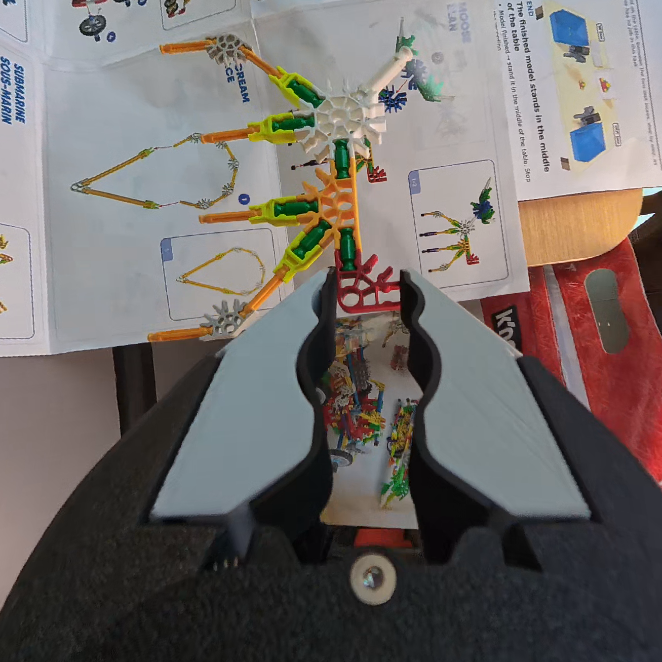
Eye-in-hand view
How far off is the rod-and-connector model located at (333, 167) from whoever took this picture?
15.7 centimetres
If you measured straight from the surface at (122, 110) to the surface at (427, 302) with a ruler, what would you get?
25.9 centimetres
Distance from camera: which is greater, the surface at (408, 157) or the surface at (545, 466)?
the surface at (408, 157)
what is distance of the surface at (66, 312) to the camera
26.2 centimetres
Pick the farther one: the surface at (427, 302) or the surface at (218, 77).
the surface at (218, 77)
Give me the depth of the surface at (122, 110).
27.0 centimetres
